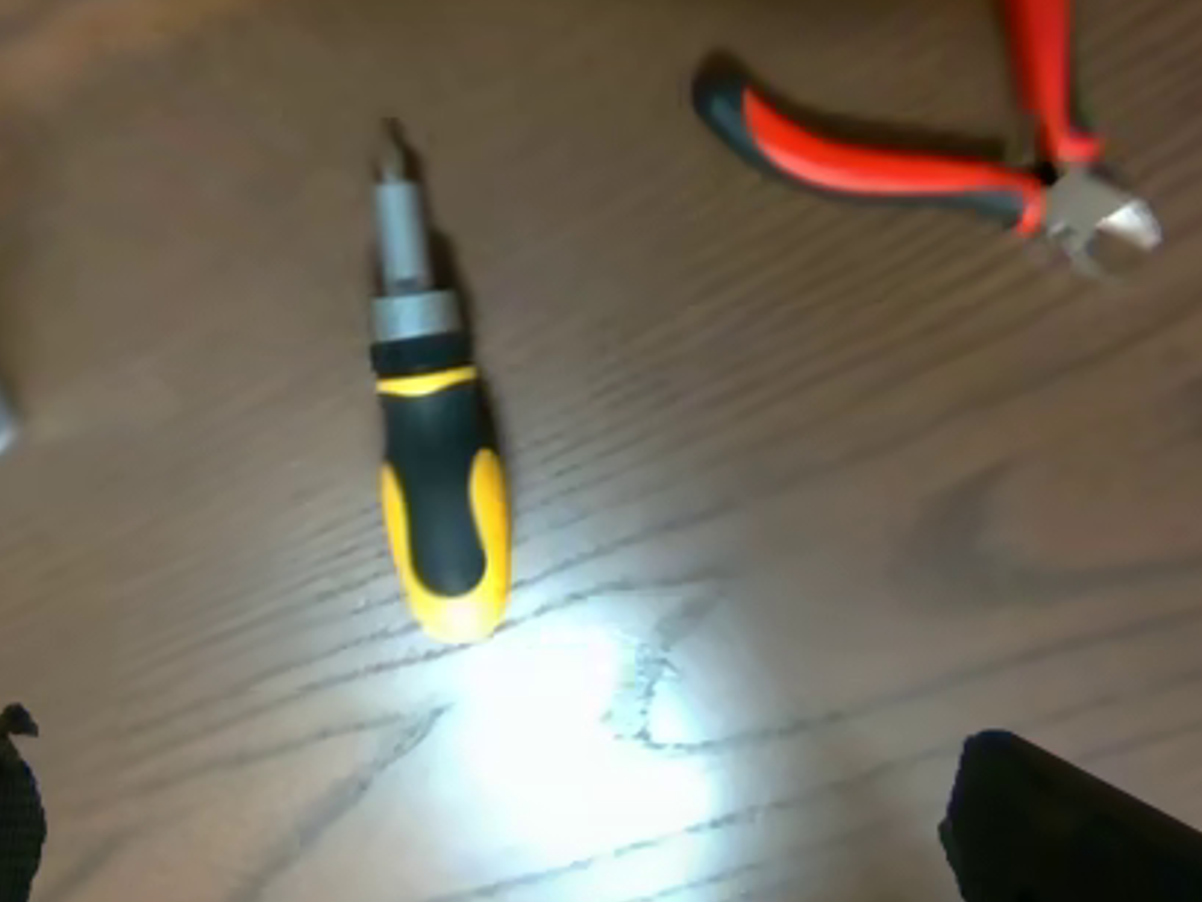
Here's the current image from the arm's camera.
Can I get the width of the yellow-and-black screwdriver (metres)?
roughly 0.025 m
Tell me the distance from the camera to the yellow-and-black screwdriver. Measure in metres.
roughly 0.217 m
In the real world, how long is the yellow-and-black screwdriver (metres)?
roughly 0.116 m
